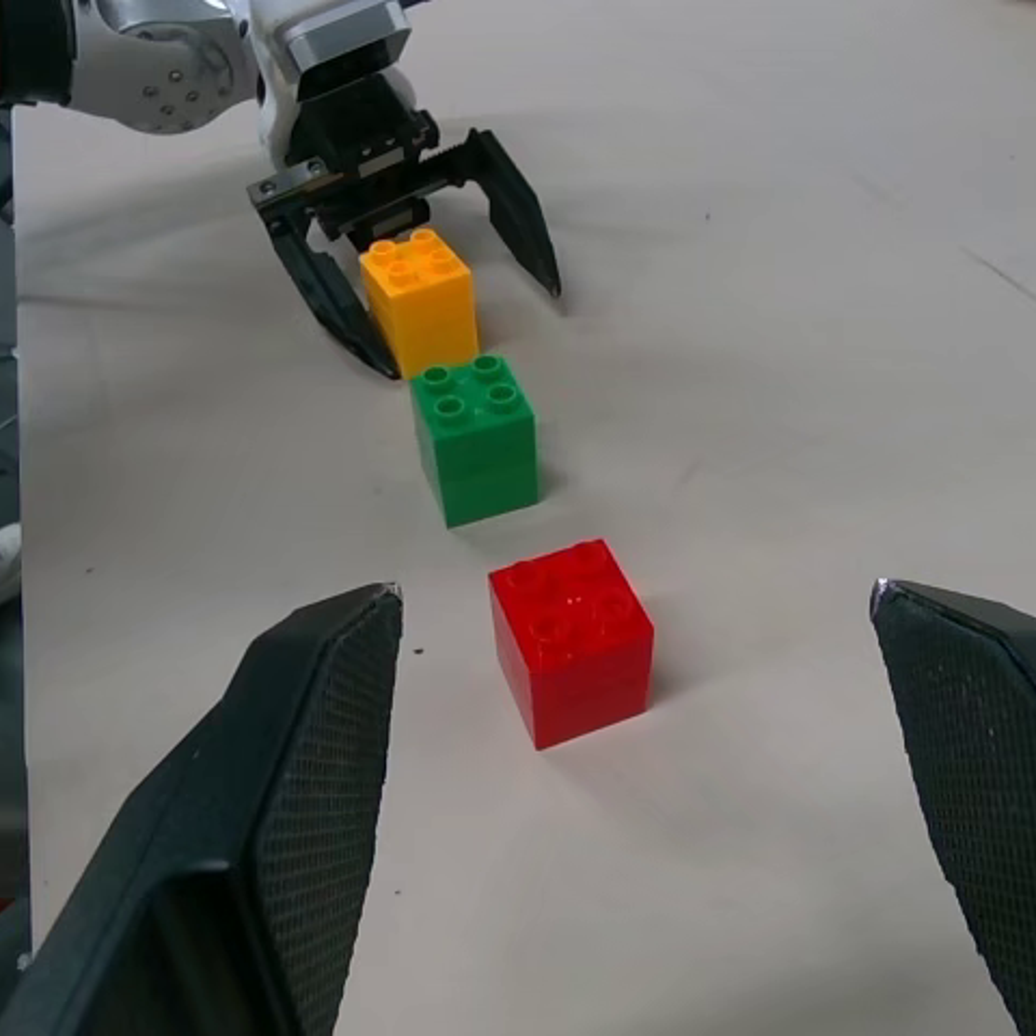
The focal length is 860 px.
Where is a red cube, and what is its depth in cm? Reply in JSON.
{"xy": [575, 631], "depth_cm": 19.4}
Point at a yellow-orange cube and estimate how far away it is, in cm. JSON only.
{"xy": [421, 296], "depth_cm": 28.7}
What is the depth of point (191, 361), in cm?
32.4
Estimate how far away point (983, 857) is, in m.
0.079
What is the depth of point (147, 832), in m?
0.061
